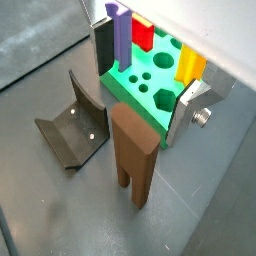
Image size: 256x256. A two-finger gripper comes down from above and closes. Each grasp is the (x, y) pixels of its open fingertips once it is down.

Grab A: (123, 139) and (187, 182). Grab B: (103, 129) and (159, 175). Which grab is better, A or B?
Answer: B

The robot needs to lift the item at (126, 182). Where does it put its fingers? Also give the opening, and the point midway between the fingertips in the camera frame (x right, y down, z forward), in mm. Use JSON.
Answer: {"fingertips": [[103, 128], [165, 168]], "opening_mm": 88, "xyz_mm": [9, 17, 197]}

